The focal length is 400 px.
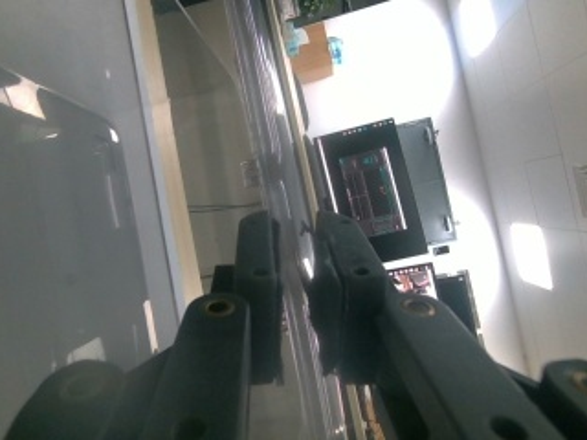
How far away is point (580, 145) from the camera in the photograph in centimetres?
282.4

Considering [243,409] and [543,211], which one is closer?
[243,409]

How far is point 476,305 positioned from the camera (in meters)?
4.043

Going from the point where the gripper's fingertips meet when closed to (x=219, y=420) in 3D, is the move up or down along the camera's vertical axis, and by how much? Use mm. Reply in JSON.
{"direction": "down", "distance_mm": 18}

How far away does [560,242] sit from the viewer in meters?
3.219

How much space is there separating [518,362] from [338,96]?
3127 millimetres

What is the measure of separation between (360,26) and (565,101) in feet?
6.778

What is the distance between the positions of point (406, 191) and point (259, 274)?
172.9 cm

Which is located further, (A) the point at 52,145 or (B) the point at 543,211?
(B) the point at 543,211

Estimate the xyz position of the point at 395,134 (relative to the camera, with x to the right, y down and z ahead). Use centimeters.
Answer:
(43.4, -36.7, 175.2)

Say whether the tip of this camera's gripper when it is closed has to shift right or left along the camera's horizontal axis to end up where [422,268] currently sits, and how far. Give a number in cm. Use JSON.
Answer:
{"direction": "right", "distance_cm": 53.3}

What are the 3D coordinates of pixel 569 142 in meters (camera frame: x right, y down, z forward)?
(1.909, -0.542, 2.917)

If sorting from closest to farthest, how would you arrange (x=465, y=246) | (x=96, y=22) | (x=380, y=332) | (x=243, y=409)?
(x=243, y=409) → (x=380, y=332) → (x=96, y=22) → (x=465, y=246)

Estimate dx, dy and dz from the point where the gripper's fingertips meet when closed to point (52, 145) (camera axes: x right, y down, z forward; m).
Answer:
(-0.137, -0.049, 0.104)

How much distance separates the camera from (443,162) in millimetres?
4051

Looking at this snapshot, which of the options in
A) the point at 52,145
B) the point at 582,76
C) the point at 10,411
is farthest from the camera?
the point at 582,76

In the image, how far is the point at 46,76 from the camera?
8.84 inches

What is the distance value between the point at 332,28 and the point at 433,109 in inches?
51.70

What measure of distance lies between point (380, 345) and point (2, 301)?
16.8 cm

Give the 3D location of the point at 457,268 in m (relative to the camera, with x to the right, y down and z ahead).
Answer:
(1.602, 0.476, 4.049)

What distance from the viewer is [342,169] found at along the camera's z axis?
1.781 metres

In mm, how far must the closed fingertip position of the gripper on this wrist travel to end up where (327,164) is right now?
1705

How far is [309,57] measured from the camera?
412.5 cm

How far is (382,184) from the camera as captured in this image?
1.750 m

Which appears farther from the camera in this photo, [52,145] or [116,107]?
[116,107]

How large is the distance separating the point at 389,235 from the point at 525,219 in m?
2.455

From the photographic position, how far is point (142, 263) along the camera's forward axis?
28.7 cm
